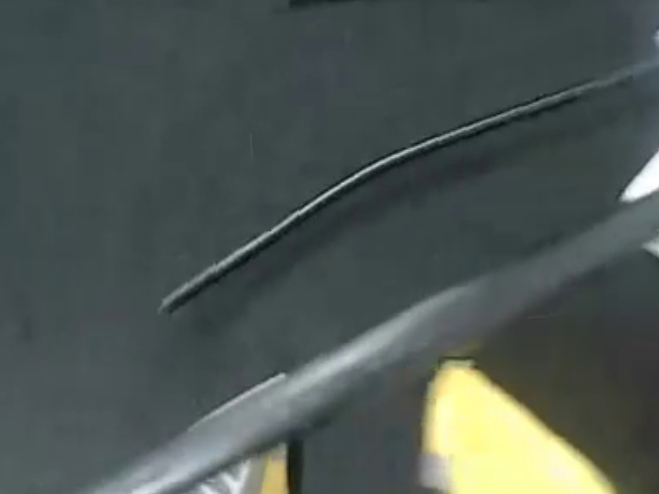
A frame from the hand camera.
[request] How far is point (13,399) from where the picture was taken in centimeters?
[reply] 19.4
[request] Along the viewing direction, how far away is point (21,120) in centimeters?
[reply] 20.7
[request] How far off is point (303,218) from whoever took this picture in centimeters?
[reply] 19.0
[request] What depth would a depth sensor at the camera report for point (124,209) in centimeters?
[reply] 19.8
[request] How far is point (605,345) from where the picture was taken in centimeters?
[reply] 17.5
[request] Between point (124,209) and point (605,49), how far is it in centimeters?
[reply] 12.2
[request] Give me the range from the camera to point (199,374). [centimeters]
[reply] 18.8
